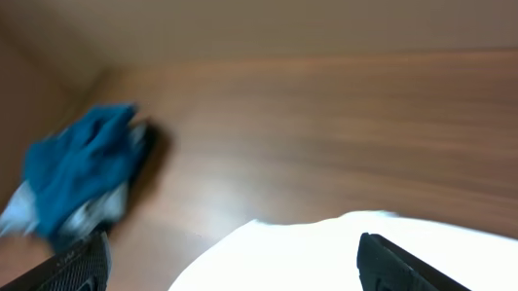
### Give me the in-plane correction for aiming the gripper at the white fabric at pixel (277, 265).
Jog 4.7 centimeters to the right and 26.6 centimeters down.

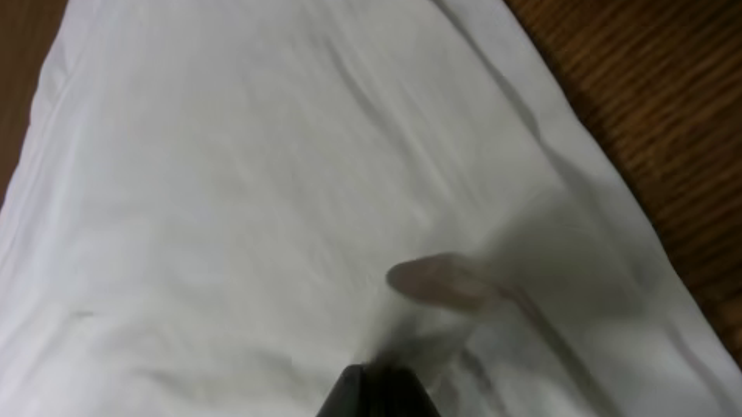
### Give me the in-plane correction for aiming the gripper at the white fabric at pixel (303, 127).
Jog 2.4 centimeters to the left and 3.1 centimeters up.

